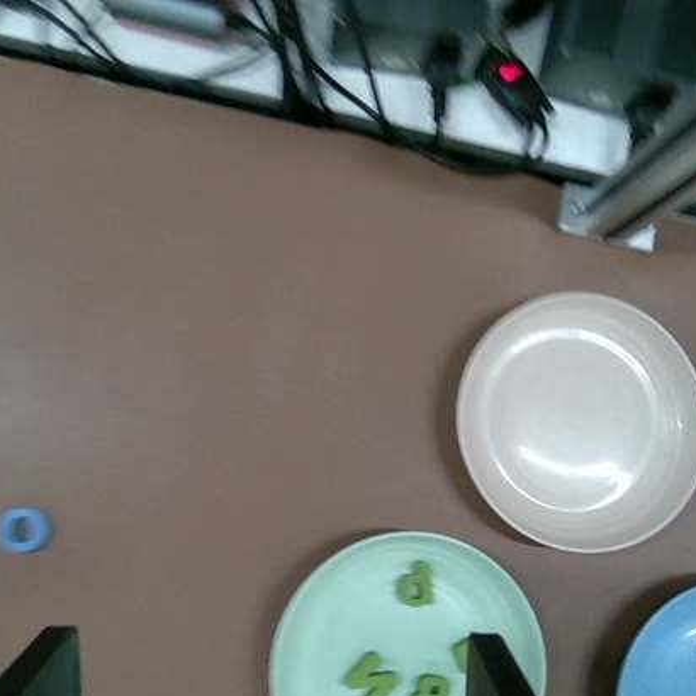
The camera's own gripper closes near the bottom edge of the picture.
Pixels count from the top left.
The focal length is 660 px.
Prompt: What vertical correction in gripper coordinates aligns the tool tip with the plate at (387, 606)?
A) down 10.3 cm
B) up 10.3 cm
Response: A

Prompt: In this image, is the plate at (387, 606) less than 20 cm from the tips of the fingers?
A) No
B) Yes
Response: A

